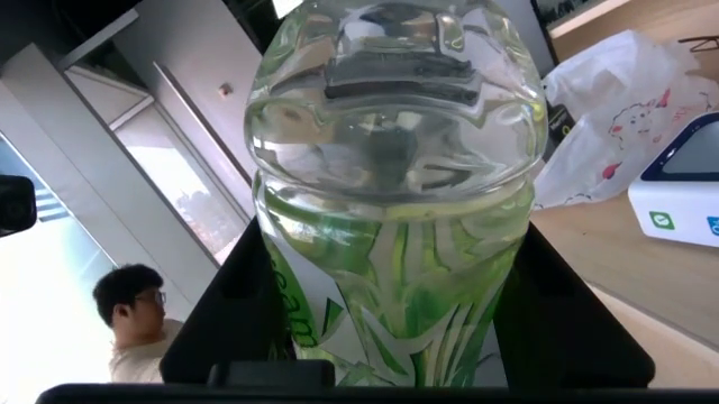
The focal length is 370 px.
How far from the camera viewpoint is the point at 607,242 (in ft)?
1.29

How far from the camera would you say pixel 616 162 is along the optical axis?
440 mm

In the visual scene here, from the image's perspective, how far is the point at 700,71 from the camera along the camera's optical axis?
44.3cm

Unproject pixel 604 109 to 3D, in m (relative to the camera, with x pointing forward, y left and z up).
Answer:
(0.445, -0.301, 0.117)

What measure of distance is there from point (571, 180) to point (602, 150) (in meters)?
0.05

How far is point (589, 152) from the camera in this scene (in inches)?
17.83

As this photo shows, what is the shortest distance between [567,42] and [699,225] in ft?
2.20

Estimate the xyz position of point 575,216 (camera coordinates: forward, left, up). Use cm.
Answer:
(47.3, -28.1, -1.4)

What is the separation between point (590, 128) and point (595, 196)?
0.281ft

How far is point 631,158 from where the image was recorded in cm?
43.2

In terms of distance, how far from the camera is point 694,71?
443 mm

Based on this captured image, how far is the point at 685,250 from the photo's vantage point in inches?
12.58

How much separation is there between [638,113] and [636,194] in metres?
0.15

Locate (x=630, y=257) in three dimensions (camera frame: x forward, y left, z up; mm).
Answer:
(356, -265, -51)

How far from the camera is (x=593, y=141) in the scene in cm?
44.8

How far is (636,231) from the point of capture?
378 mm

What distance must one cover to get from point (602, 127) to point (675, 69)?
0.386 ft

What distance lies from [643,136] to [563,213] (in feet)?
0.42
